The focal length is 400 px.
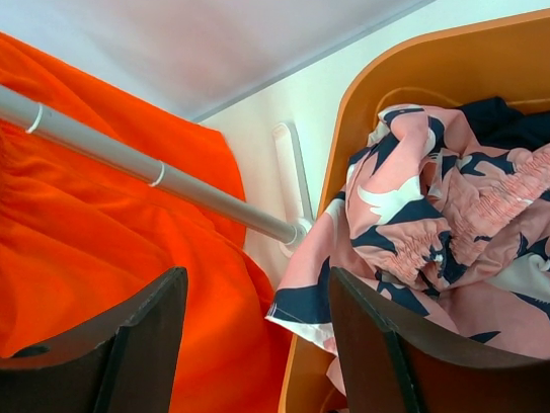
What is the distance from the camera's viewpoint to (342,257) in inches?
12.87

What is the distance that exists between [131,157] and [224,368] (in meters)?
0.21

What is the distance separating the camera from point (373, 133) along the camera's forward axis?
394mm

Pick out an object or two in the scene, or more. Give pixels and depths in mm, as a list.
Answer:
- navy shorts (522, 124): 357 mm

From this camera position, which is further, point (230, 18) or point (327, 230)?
point (230, 18)

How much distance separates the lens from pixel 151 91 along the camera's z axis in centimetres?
69.3

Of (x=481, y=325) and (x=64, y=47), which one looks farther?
(x=64, y=47)

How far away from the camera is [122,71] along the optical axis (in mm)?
645

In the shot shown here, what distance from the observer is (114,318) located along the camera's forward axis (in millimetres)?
93

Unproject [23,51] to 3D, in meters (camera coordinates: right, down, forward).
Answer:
(-0.226, -0.140, 0.351)

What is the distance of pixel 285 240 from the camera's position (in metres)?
0.49

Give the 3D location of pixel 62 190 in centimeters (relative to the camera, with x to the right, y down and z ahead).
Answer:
(-18.0, -1.3, 32.9)

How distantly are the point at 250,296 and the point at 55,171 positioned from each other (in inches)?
9.13

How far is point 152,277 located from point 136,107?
19.9 centimetres

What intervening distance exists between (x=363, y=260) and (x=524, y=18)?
21.3cm

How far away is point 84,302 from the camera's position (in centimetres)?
30.2

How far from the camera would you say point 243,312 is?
1.364 feet

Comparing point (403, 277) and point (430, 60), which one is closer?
point (403, 277)
